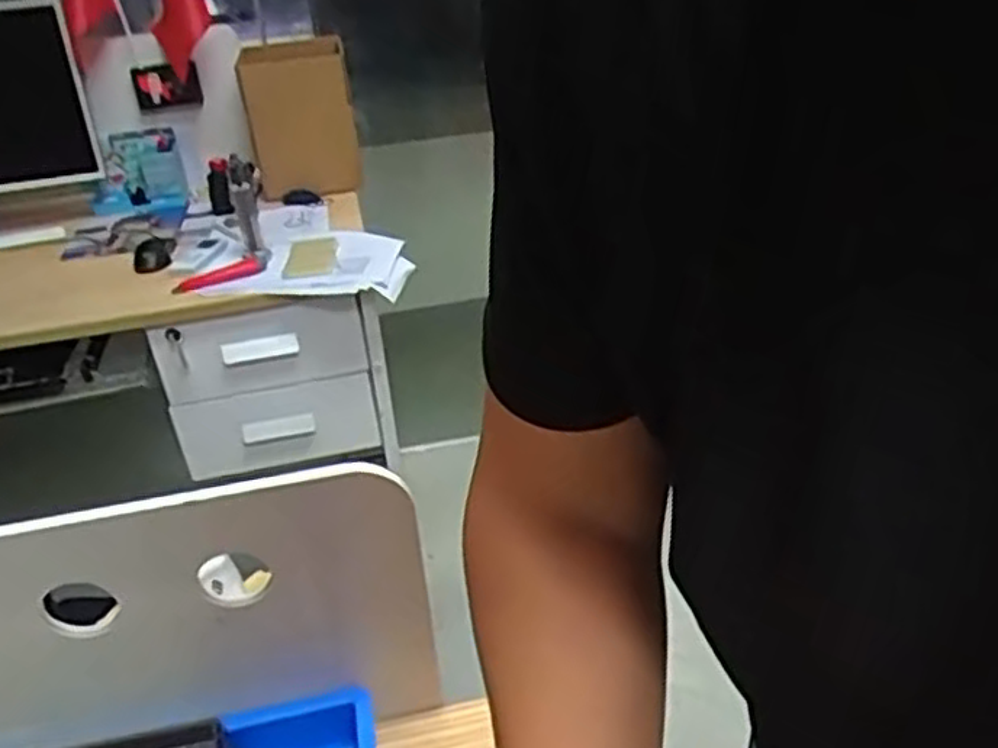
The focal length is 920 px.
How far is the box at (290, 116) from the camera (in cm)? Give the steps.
Opposite edges: (297, 40), (322, 195)
Real size ≈ 29.3 cm
Size in the image = √((322 − 297)² + (195 − 40)²) = 157 px
Distance = focal length × real size / size in the image = 920 × 29.3 / 157 = 171.7 cm
